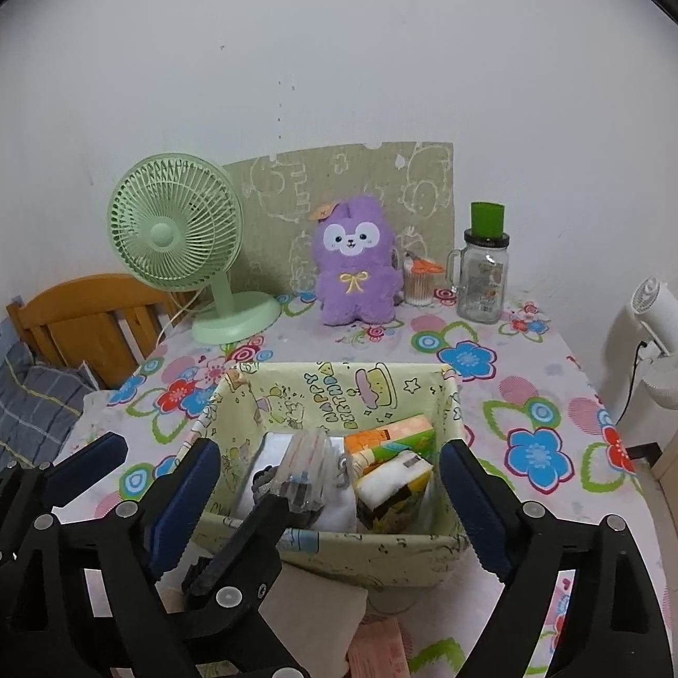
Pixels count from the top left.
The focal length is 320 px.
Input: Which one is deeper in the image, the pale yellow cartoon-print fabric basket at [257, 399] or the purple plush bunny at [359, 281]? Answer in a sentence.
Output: Checking the purple plush bunny at [359, 281] against the pale yellow cartoon-print fabric basket at [257, 399], the farther from the camera turns out to be the purple plush bunny.
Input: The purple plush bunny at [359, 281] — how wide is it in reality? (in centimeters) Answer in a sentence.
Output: Width-wise, the purple plush bunny at [359, 281] comes in at 12.1 cm.
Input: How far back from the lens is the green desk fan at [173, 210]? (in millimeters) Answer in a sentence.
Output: Looking through the camera, the green desk fan at [173, 210] is about 354 mm away.
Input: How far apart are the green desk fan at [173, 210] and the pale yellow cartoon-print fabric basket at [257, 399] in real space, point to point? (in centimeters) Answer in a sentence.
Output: The 3D distance between the green desk fan at [173, 210] and the pale yellow cartoon-print fabric basket at [257, 399] comes to 27.4 cm.
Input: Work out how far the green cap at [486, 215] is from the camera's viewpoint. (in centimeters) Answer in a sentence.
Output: From the lens, the green cap at [486, 215] is about 38.5 cm away.
